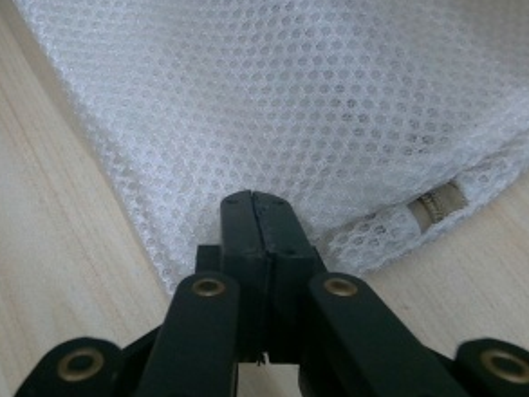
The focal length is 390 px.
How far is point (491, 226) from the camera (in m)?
0.11
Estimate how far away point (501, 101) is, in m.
0.12
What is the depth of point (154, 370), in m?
0.05
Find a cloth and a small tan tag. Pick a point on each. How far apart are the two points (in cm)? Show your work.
Cloth: pixel (324, 85), depth ≈ 12.2 cm
Small tan tag: pixel (439, 203), depth ≈ 10.9 cm
Offset across the image ≈ 4.7 cm
Depth offset = 12.2 - 10.9 = 1.3 cm
Straight-line distance = √(offset across the image² + depth offset²) = √(4.7² + 1.3²) = 4.9 cm
